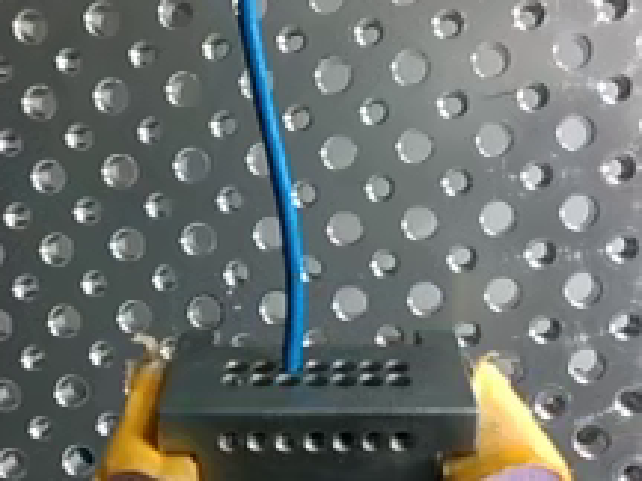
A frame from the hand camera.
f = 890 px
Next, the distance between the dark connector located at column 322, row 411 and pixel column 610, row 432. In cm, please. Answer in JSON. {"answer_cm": 14.5}
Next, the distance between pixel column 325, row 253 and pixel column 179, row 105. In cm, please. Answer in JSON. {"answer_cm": 5.6}
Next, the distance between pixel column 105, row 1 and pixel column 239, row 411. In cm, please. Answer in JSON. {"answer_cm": 15.7}
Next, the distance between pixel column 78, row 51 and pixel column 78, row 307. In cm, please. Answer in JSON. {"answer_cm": 6.9}
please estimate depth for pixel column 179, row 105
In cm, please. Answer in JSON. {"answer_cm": 24.0}
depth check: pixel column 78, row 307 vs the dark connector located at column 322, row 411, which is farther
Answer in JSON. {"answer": "pixel column 78, row 307"}
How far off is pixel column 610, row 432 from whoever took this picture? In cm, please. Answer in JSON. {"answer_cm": 23.6}
